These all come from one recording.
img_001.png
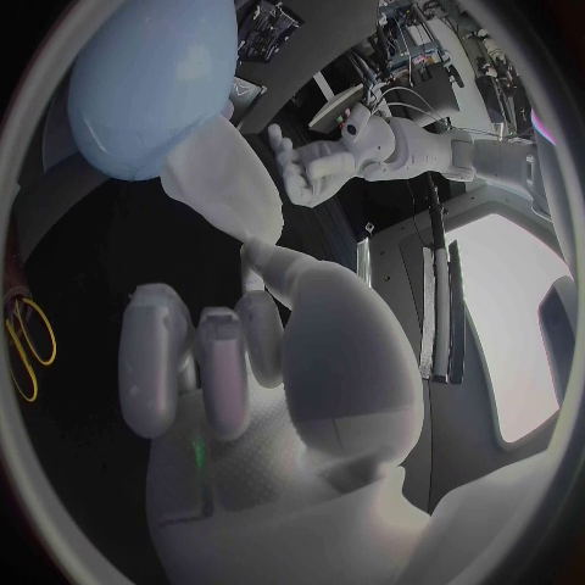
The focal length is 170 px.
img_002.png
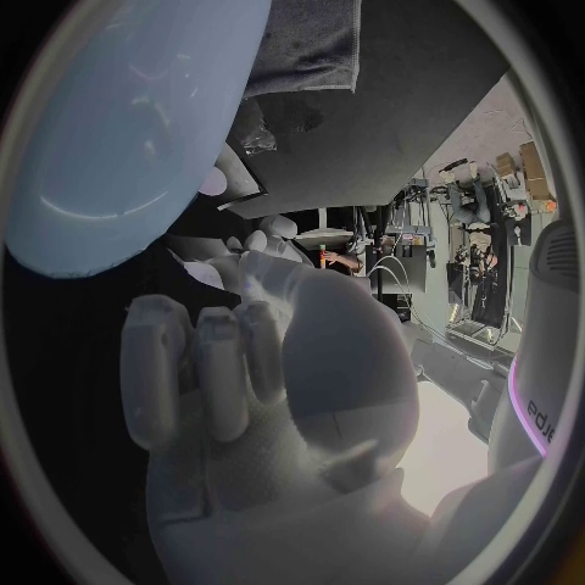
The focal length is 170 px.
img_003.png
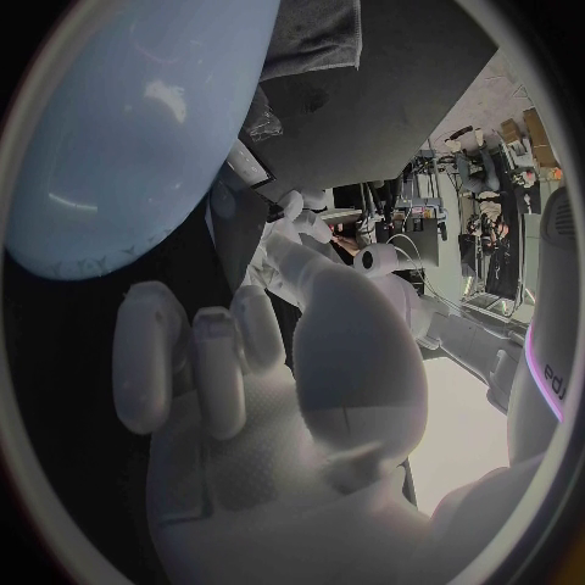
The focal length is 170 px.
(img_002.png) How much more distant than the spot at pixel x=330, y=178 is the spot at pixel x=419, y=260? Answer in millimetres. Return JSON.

{"answer_mm": 717}

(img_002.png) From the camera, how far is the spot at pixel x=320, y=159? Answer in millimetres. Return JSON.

{"answer_mm": 329}

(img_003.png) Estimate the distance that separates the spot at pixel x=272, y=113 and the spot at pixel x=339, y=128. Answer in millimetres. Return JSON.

{"answer_mm": 147}

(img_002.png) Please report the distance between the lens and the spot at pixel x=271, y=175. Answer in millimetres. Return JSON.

{"answer_mm": 388}

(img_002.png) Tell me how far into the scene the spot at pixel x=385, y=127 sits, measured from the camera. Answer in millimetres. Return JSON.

{"answer_mm": 204}

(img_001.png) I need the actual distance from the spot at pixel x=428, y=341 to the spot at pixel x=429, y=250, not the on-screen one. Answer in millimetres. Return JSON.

{"answer_mm": 269}

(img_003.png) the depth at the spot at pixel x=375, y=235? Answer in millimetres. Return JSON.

{"answer_mm": 1451}

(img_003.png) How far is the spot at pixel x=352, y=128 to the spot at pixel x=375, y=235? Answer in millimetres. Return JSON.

{"answer_mm": 1395}

